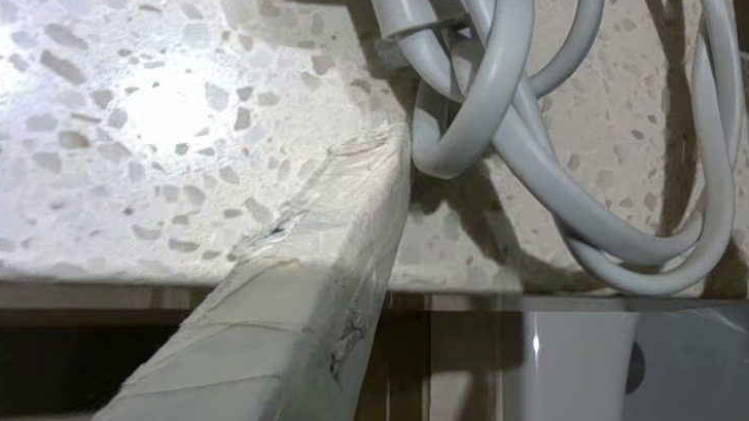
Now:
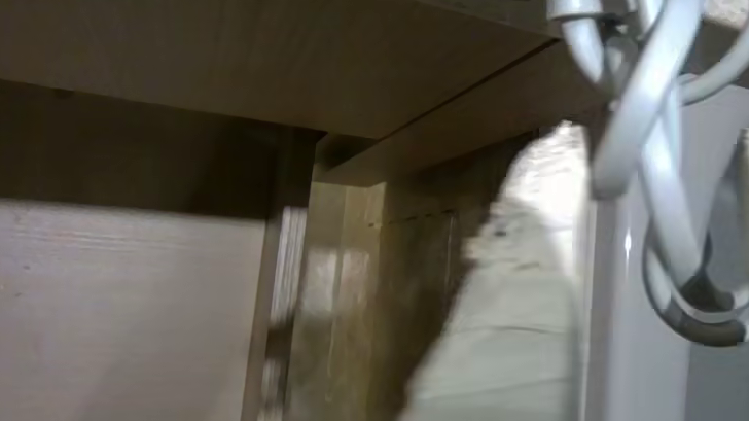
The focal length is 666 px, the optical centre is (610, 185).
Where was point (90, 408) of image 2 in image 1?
out of view
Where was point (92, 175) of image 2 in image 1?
out of view
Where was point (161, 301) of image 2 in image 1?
out of view
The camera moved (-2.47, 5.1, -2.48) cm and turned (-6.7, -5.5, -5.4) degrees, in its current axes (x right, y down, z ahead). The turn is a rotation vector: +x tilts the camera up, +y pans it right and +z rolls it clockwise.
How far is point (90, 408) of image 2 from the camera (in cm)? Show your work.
Match in image 1: out of view, so can't triangulate
Estimated depth ≈ 56.7 cm
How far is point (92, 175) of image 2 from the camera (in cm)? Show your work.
Match in image 1: out of view, so can't triangulate
Estimated depth ≈ 58.5 cm
